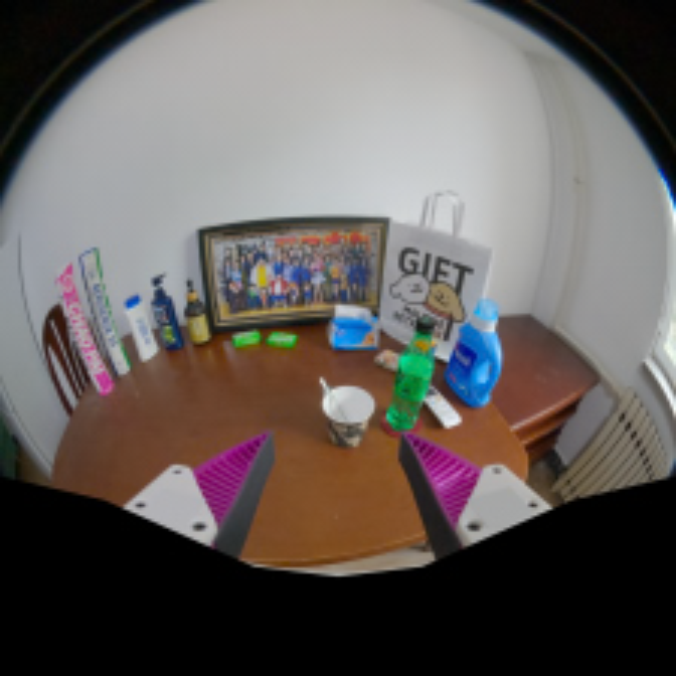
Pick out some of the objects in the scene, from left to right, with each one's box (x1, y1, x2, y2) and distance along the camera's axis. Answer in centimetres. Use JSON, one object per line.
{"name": "white shampoo bottle", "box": [124, 296, 160, 362], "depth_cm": 61.5}
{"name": "dark blue pump bottle", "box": [151, 275, 184, 350], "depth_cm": 65.2}
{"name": "brown bottle", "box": [184, 281, 211, 344], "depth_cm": 70.9}
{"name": "framed group photo", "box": [199, 217, 389, 332], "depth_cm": 81.6}
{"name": "green small packet", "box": [232, 329, 260, 347], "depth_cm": 77.0}
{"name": "green small packet", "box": [266, 332, 299, 347], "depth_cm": 76.9}
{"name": "paper cup", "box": [323, 386, 374, 447], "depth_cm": 50.2}
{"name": "blue tissue pack", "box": [329, 317, 380, 350], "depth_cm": 76.0}
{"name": "white gift bag", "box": [380, 190, 492, 362], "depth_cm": 66.2}
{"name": "green glass bottle", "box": [386, 317, 435, 432], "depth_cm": 42.7}
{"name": "white remote control", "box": [426, 386, 462, 429], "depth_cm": 54.1}
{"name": "blue detergent bottle", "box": [444, 299, 501, 407], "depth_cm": 54.7}

